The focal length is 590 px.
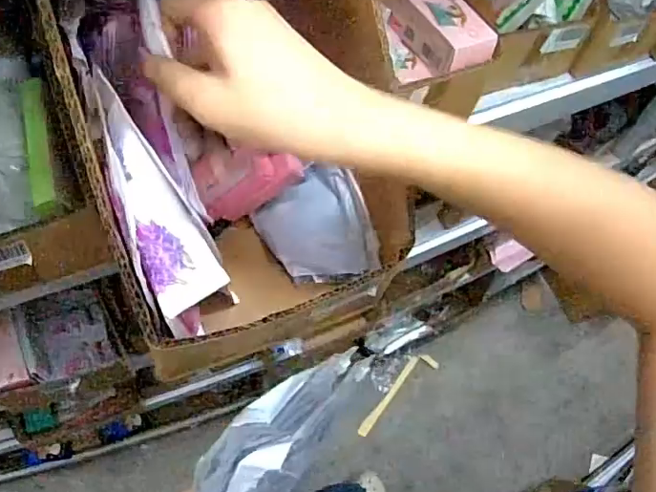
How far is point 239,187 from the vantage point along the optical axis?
365 mm

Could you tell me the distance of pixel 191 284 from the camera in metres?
0.256

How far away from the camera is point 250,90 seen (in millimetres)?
236

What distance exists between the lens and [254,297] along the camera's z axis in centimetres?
37.8

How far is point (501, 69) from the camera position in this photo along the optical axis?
469mm

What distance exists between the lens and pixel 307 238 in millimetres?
377

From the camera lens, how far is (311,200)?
38.5 cm

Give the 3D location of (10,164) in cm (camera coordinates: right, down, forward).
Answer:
(-19.7, -5.1, 32.7)

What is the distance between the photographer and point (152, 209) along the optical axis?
258 millimetres

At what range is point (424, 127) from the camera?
247 mm
